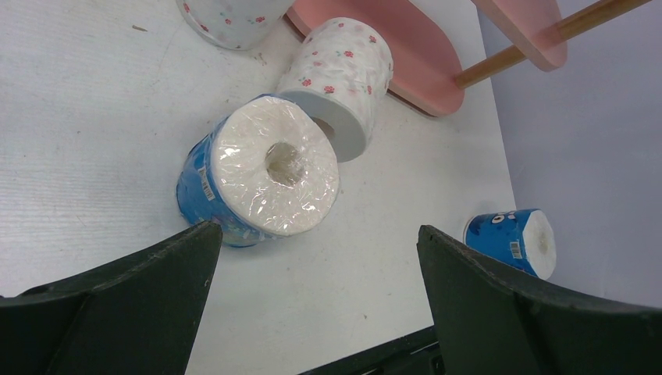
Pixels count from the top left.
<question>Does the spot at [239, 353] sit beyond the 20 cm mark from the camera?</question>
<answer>Yes.</answer>
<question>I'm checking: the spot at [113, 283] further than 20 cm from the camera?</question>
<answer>No.</answer>
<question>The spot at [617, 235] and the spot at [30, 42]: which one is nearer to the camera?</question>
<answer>spot at [30, 42]</answer>
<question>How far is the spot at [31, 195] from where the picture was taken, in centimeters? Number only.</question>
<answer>24.6</answer>
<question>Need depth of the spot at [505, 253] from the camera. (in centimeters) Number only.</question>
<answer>51.1</answer>
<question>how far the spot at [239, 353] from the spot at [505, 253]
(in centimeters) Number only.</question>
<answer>40.8</answer>
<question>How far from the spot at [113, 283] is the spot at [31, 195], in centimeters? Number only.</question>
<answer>23.7</answer>
